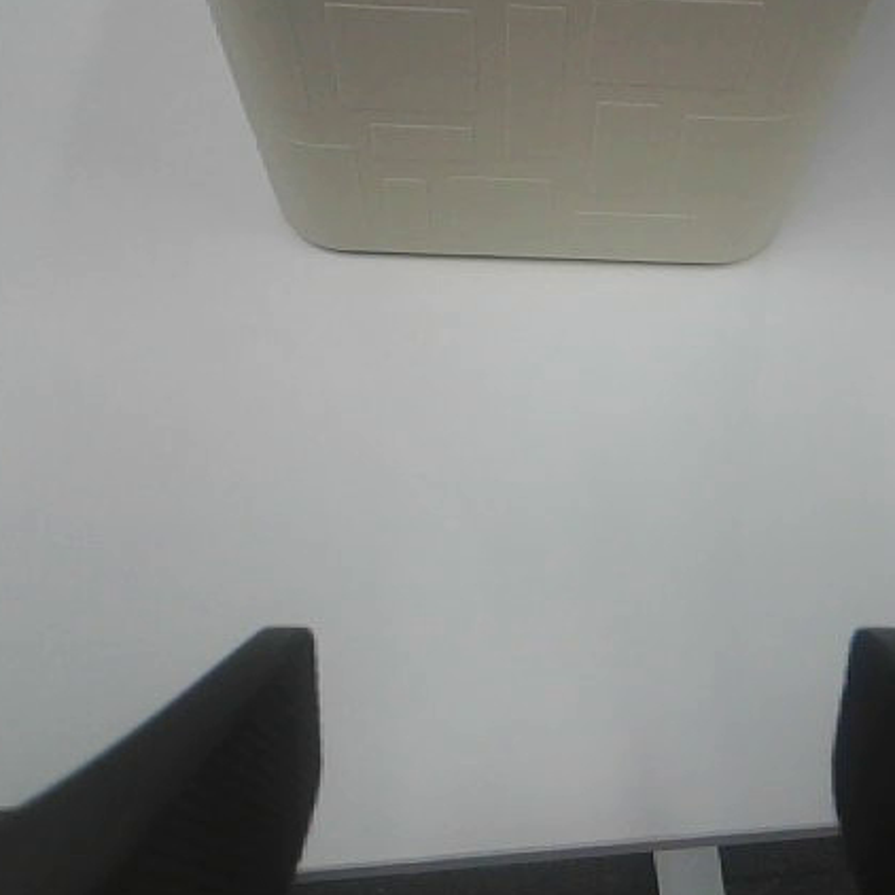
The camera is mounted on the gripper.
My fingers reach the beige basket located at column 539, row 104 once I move 0.008 m left, 0.047 m up and 0.265 m forward.
